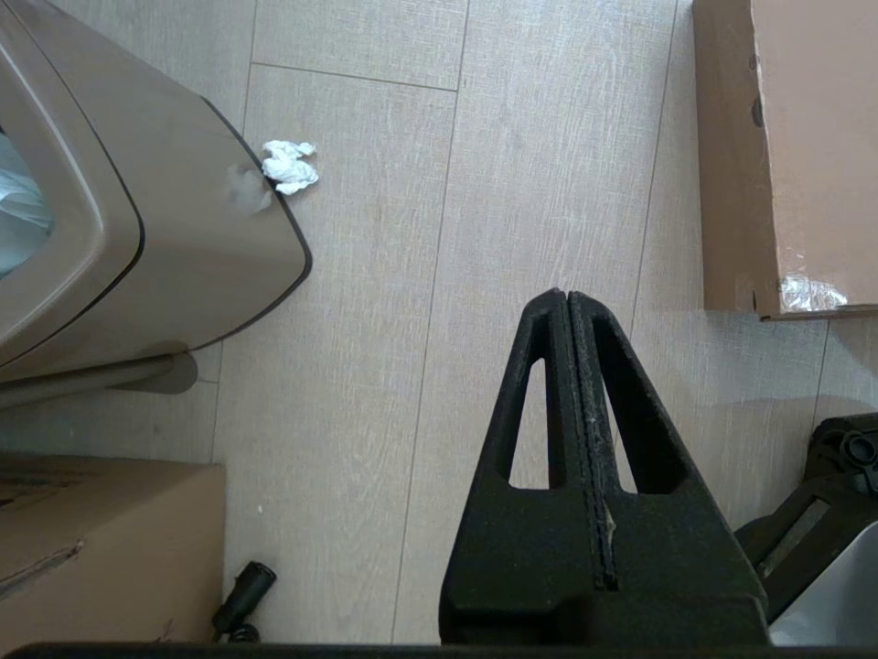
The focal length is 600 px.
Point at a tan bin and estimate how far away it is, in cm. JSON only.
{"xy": [162, 266], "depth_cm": 36.2}
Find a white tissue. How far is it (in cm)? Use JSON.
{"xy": [283, 167], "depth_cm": 60.2}
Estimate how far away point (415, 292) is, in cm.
64.0
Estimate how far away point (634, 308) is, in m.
0.643
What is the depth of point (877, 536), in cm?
38.1
